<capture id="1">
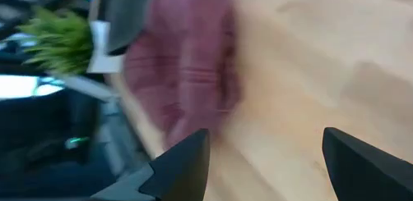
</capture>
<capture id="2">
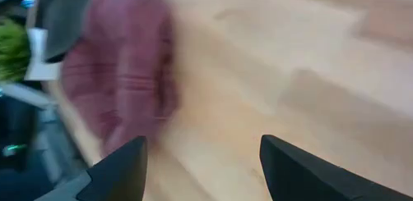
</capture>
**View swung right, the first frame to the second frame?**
Yes.

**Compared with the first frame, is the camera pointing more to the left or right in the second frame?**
Right.

